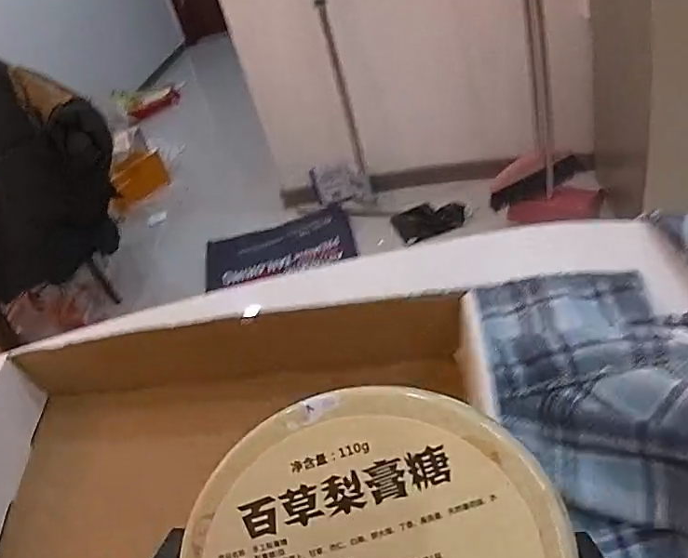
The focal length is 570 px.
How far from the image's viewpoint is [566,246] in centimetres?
30.9

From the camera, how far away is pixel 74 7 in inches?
106.22

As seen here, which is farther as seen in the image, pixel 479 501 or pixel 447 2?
pixel 447 2

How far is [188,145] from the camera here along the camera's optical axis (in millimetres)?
2464

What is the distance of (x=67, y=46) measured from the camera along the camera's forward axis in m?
2.633

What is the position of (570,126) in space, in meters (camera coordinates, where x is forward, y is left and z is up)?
(1.515, -0.632, 0.460)

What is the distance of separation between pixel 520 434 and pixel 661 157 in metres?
1.096

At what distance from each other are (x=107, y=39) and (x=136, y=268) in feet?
6.571

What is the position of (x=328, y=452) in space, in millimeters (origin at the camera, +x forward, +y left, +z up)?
(90, 3, -28)

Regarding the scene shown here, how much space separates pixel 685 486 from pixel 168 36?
14.104 feet

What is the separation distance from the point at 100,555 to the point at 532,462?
0.211m

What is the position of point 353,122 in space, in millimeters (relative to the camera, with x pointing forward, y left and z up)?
(1571, -22, 443)

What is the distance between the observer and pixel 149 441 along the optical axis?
254 millimetres

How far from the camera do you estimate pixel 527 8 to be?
113.7cm

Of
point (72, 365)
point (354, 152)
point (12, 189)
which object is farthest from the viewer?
point (354, 152)

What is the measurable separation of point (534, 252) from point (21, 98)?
130.4 cm

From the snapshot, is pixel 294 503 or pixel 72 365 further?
pixel 72 365

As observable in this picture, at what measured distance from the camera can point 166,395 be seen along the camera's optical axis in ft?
0.888

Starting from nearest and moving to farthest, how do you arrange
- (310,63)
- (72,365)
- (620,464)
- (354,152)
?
(620,464) < (72,365) < (310,63) < (354,152)

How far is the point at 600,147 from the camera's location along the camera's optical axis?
4.744 feet

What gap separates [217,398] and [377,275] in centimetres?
11.5

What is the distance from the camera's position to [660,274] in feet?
0.900
